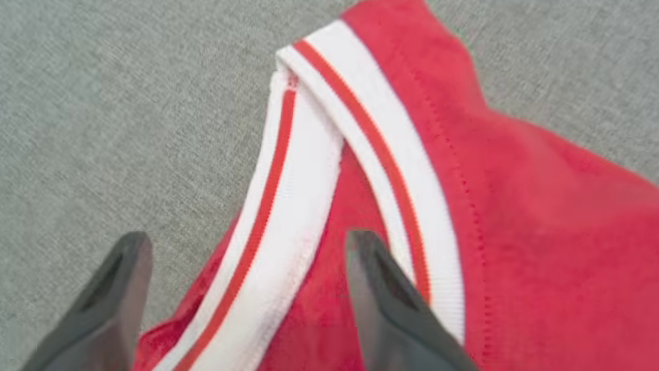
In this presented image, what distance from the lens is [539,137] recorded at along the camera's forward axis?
14.0 cm

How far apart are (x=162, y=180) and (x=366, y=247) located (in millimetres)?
93

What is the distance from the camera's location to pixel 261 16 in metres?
0.18

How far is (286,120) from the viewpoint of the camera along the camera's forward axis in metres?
0.14

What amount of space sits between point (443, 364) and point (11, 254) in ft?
0.54

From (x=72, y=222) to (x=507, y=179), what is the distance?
141 mm

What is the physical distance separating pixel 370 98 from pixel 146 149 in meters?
0.08

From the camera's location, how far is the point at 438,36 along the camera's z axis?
13.7 centimetres

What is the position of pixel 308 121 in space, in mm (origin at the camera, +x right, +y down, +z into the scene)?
(-6, -18, 142)

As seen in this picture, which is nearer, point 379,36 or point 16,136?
point 379,36

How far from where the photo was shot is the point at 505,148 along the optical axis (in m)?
0.13

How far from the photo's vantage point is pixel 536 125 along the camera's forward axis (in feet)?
0.50

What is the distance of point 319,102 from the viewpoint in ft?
0.46

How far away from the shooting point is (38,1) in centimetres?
18.7

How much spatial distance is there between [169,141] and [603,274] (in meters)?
0.13

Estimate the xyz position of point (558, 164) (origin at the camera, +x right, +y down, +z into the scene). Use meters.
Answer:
(0.056, -0.005, 0.138)

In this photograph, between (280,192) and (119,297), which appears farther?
(280,192)

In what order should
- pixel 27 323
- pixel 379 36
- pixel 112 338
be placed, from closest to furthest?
1. pixel 112 338
2. pixel 379 36
3. pixel 27 323

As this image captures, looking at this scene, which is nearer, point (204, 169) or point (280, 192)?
point (280, 192)

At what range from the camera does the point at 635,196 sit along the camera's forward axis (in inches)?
5.29

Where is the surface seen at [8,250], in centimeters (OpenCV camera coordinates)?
(-12.1, 2.5, 16.8)

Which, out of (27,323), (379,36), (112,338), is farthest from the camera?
(27,323)
